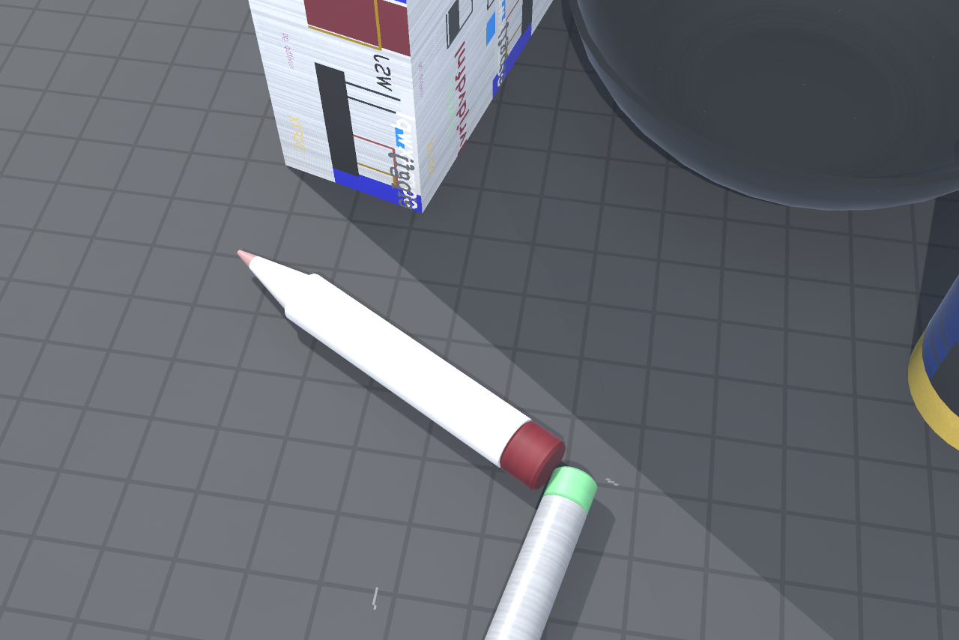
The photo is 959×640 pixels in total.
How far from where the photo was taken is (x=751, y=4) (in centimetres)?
46.8

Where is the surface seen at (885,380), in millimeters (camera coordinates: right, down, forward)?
(138, 21, 374)

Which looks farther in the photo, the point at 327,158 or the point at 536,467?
the point at 327,158

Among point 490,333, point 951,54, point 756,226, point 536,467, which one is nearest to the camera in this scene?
point 536,467

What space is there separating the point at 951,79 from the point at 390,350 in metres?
0.25

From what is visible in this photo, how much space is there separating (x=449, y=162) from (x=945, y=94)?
0.20m

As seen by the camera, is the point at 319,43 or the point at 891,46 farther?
the point at 891,46

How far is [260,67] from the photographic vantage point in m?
0.46

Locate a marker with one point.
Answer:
(413,373)

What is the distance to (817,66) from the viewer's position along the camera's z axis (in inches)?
17.77

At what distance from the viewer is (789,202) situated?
0.37 meters

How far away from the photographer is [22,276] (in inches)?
15.72

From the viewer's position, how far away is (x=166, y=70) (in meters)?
0.46

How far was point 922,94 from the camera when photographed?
439 mm

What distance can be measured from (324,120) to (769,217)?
16.9 centimetres

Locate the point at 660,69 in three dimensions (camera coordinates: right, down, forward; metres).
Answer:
(0.073, -0.102, 0.445)

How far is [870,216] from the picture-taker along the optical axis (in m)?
0.41

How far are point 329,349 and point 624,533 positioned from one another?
0.12 meters
